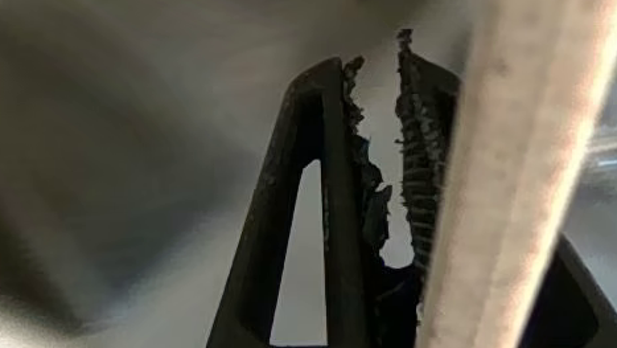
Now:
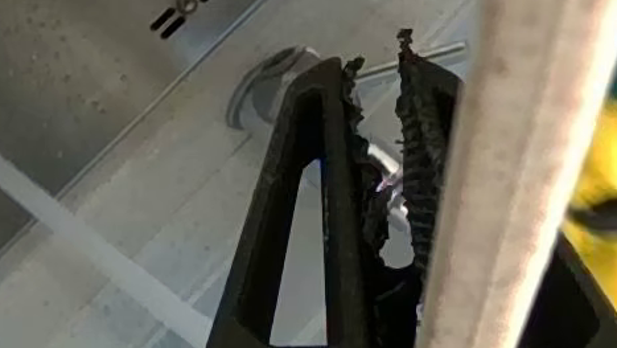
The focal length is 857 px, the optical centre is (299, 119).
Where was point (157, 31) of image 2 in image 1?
out of view
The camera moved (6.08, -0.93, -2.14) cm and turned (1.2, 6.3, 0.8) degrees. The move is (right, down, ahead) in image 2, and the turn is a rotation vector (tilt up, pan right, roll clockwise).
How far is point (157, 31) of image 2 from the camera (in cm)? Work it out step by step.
Same point in image 1: out of view, so can't triangulate
Estimated depth ≈ 49.9 cm
